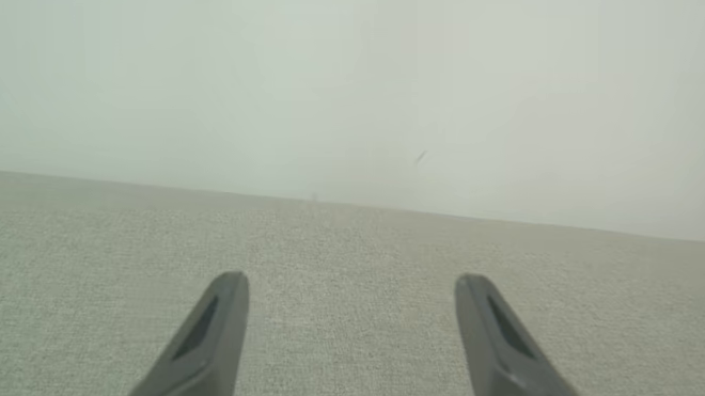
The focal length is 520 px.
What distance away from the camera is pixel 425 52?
1.978 feet

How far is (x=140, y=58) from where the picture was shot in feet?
1.800

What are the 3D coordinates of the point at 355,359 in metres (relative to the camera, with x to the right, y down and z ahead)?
(0.002, 0.082, 0.256)

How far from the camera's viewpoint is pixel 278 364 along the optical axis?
24.4 centimetres

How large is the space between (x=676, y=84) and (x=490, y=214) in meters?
0.276

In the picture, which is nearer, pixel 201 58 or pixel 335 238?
pixel 335 238

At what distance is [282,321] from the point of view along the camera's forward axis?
0.894 ft

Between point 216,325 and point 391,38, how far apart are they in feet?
1.778

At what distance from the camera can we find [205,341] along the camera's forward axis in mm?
85

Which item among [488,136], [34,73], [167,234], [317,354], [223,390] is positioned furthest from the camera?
[488,136]

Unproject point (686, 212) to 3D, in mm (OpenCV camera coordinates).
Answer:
(484, 22, 757)

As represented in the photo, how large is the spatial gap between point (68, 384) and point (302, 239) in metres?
0.186

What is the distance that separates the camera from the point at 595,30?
24.78 inches

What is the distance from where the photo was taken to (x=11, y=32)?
1.690 feet

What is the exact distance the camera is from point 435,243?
40.2 centimetres

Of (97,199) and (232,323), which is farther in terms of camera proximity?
(97,199)

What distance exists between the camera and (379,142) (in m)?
0.632

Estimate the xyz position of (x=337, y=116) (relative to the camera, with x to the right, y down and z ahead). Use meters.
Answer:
(-0.016, -0.091, 0.612)

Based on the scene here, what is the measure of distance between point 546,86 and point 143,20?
0.455m

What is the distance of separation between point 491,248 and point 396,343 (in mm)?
171

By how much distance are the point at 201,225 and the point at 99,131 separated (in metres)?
0.281

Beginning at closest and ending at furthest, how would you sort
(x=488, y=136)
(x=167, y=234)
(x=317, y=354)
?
1. (x=317, y=354)
2. (x=167, y=234)
3. (x=488, y=136)

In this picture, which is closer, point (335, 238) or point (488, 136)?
point (335, 238)
